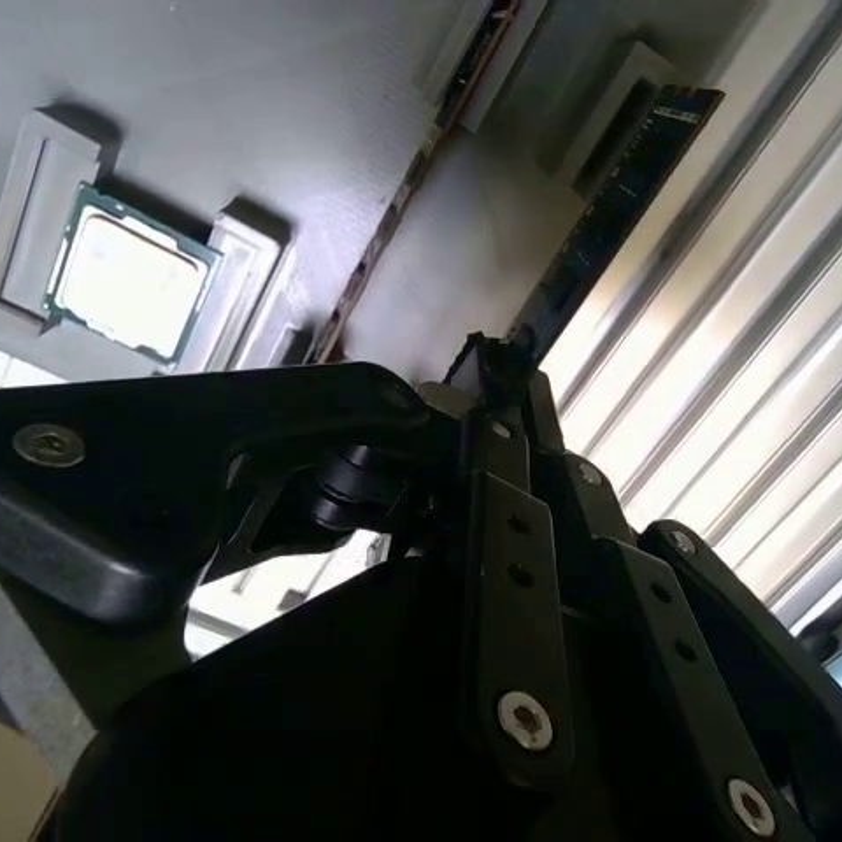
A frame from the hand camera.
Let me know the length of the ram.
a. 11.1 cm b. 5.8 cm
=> b
